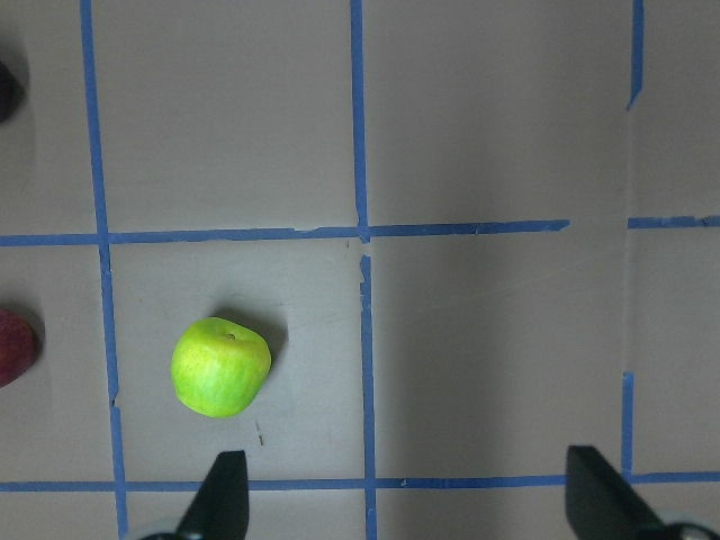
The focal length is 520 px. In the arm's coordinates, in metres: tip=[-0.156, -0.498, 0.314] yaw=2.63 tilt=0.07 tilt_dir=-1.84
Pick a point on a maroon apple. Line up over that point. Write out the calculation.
Maroon apple: pixel (18, 351)
Going straight down, the gripper lands at: (385, 318)
Gap right in the picture ≈ -0.322 m
Gap up in the picture ≈ -0.021 m
Picture right, in the arm's axes = (cos(yaw), sin(yaw)) = (cos(2.63), sin(2.63)) = (-0.872, 0.490)
Picture up, in the arm's axes = (-sin(yaw), cos(yaw)) = (-0.490, -0.872)
Move = gap right * picture right + gap up * picture up = -0.322 * (-0.872, 0.490) + (-0.021) * (-0.490, -0.872) = (0.291, -0.139) m
Target = tip + move = (-0.156, -0.498) + (0.291, -0.139) = (0.135, -0.637) m
Length of the move = sqrt(0.291^2 + (-0.139)^2) = 0.322 m
Lined up already (within 0.02 m)? 0.322 >= 0.02, so no
